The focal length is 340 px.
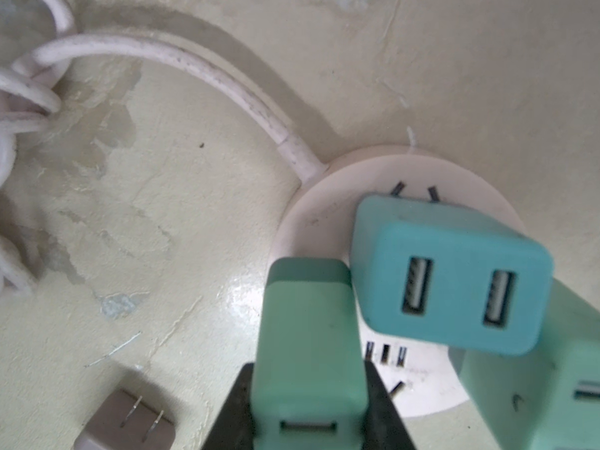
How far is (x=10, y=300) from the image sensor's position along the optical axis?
18.1 cm

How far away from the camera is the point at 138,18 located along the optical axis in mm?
134

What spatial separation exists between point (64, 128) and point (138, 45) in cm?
5.7

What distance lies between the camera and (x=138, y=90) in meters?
0.143

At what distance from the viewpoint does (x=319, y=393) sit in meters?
0.074

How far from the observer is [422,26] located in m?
0.124

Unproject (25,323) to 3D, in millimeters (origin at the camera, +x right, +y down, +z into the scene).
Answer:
(-145, 48, 184)

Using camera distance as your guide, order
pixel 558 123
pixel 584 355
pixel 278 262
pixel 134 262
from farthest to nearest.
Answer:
pixel 134 262
pixel 558 123
pixel 278 262
pixel 584 355

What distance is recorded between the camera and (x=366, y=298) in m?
0.084

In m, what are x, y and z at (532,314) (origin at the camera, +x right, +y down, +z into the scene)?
(0.053, 0.019, 0.078)

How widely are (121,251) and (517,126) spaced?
0.602 ft

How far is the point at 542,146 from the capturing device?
0.133 metres

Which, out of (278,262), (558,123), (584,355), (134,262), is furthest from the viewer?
(134,262)

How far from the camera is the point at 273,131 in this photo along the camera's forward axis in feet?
0.442

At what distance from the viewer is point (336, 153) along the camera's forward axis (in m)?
0.142

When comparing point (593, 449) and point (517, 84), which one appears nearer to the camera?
point (593, 449)

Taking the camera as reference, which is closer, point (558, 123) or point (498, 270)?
point (498, 270)

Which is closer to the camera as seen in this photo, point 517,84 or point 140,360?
point 517,84

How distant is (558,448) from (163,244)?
0.511ft

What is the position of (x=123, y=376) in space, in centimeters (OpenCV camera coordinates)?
(-9.4, 7.5, 18.8)

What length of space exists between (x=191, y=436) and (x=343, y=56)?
198 millimetres

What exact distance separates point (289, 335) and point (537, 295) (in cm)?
5.8

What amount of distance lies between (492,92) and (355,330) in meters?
0.106
